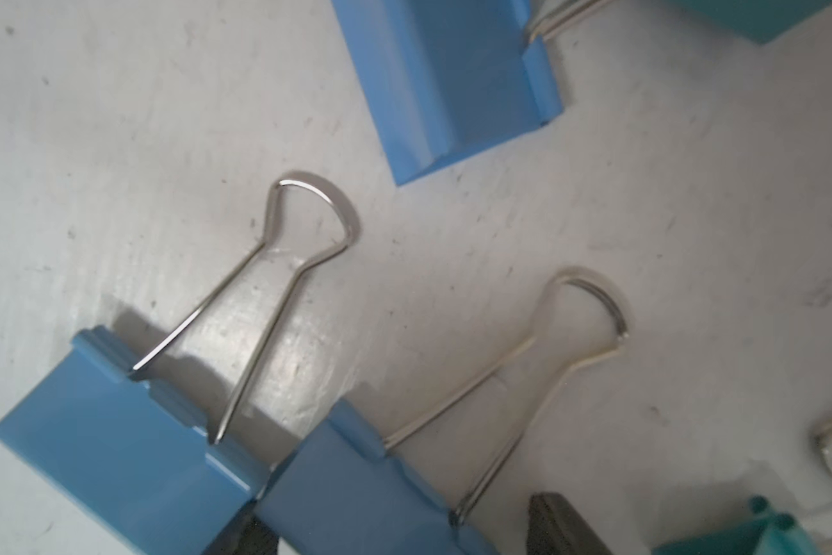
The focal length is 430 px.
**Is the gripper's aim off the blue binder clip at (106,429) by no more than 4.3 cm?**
No.

